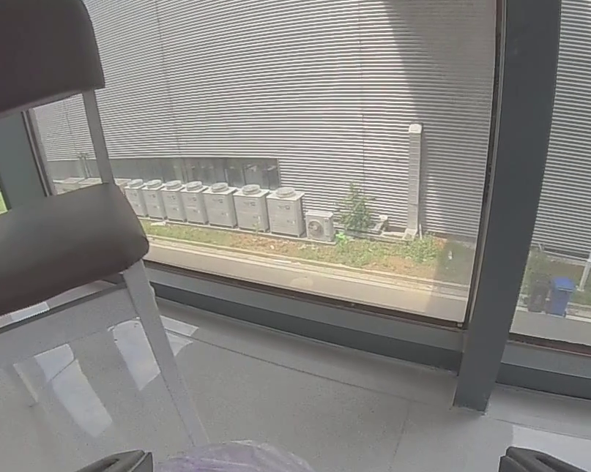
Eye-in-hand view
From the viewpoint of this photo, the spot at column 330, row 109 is sixty-five centimetres away.
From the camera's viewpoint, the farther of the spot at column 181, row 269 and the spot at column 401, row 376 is the spot at column 181, row 269.
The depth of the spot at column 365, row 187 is sixty-seven centimetres.
